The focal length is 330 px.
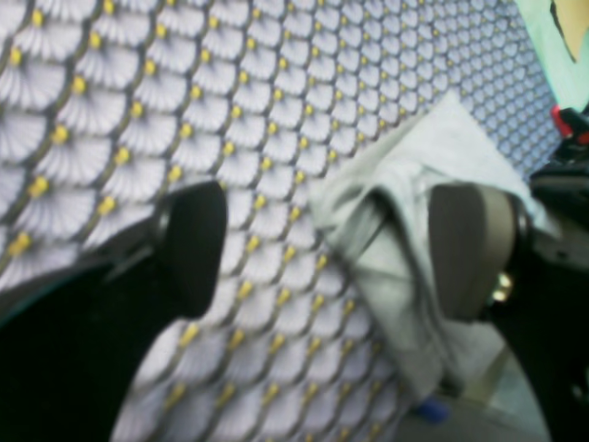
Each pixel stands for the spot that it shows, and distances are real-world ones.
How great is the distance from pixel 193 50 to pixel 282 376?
21.4 centimetres

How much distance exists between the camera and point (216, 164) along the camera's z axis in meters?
0.21

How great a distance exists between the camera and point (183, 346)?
183 millimetres

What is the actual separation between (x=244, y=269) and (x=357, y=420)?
0.436ft

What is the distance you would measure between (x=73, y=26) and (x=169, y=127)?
68 mm

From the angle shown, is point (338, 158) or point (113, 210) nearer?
point (113, 210)

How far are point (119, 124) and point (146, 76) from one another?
0.04m

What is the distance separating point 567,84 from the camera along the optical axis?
61.4cm

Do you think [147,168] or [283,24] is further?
[283,24]

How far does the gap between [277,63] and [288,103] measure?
32 mm

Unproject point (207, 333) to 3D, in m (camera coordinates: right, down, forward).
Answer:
(-0.047, 0.063, 0.190)

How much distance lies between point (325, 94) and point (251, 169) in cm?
10.1

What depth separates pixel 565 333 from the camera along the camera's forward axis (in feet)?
0.20

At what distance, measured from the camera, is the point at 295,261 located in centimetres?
23.0

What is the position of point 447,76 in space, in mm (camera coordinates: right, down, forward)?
(184, -173, 383)

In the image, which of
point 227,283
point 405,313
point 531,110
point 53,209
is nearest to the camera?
point 53,209

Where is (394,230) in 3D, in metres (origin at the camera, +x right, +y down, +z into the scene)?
(0.076, 0.007, 0.244)

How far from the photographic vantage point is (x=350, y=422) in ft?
0.73

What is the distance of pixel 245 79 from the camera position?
23.9 cm

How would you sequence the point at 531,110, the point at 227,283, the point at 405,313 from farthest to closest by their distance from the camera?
the point at 531,110 → the point at 405,313 → the point at 227,283

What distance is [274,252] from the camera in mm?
223

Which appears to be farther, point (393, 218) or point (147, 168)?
point (393, 218)

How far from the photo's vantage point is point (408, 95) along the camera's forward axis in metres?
0.34
